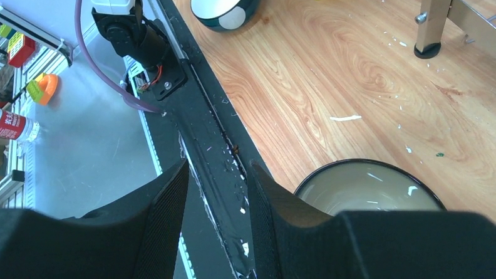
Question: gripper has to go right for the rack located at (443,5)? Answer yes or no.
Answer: Yes.

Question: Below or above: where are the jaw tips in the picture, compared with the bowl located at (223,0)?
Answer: In the picture, the jaw tips are below the bowl located at (223,0).

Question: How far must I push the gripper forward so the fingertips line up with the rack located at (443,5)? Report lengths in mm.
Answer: 154 millimetres or so.

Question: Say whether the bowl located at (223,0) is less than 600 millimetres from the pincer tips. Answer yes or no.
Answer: Yes.

